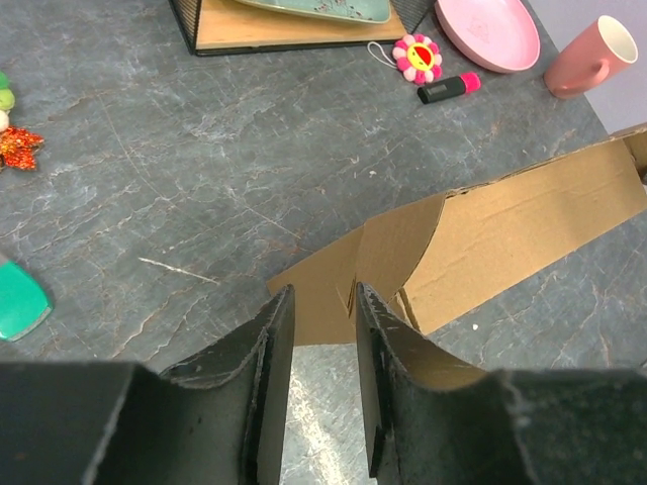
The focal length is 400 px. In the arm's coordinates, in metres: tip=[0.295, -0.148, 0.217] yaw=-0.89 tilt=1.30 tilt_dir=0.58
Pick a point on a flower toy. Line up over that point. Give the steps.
Flower toy: pixel (18, 143)
Where the gripper would land: (238, 356)
Offset right in the picture ≈ -0.187 m
Offset up in the picture ≈ 0.149 m
Picture right, in the arm's axes = (cos(yaw), sin(yaw)) = (cos(-0.89), sin(-0.89)) = (0.629, -0.777)
Picture up, in the arm's axes = (-sin(yaw), cos(yaw)) = (0.777, 0.629)
Move = offset right * picture right + offset up * picture up = -0.187 * (0.629, -0.777) + 0.149 * (0.777, 0.629) = (-0.002, 0.239) m
Target = tip + move = (0.295, -0.148) + (-0.002, 0.239) = (0.293, 0.091) m
Distance to move = sqrt((-0.002)^2 + 0.239^2) = 0.239 m
Lined up before the move (within 0.02 m)? 0.239 >= 0.02, so no
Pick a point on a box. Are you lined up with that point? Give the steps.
Box: pixel (439, 255)
Where the gripper would land: (238, 356)
Offset right in the picture ≈ 0.070 m
Offset up in the picture ≈ 0.032 m
Picture right, in the arm's axes = (cos(yaw), sin(yaw)) = (cos(-0.89), sin(-0.89)) = (0.629, -0.777)
Picture up, in the arm's axes = (-sin(yaw), cos(yaw)) = (0.777, 0.629)
Move = offset right * picture right + offset up * picture up = 0.070 * (0.629, -0.777) + 0.032 * (0.777, 0.629) = (0.069, -0.034) m
Target = tip + move = (0.295, -0.148) + (0.069, -0.034) = (0.364, -0.182) m
Distance to move = sqrt(0.069^2 + (-0.034)^2) = 0.077 m
Lined up (within 0.02 m)? 0.077 >= 0.02, so no
